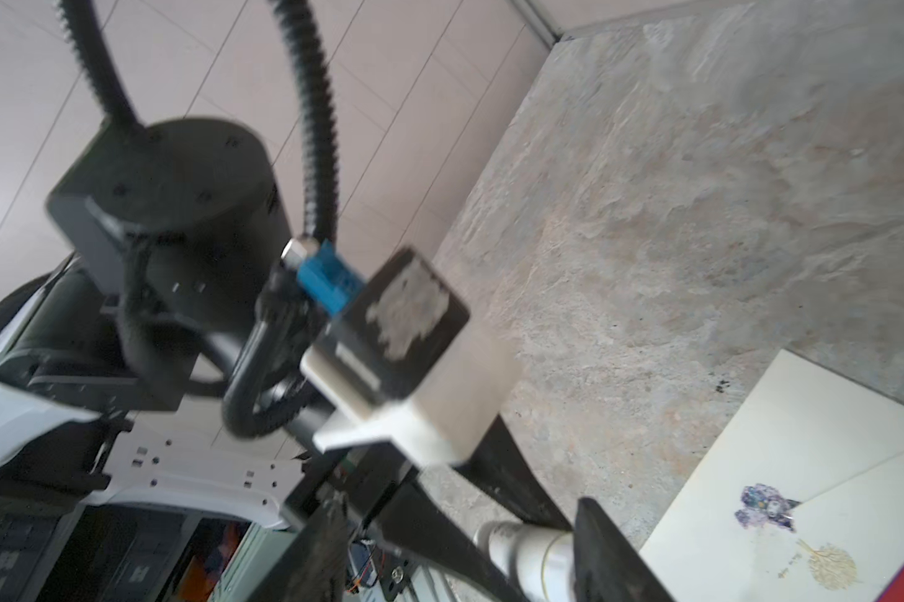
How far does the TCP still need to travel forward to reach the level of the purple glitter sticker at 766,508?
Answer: 132 millimeters or so.
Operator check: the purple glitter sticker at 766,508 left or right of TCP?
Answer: That's right.
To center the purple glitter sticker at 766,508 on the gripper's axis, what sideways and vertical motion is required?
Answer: Move the gripper 225 millimeters right and 175 millimeters down.
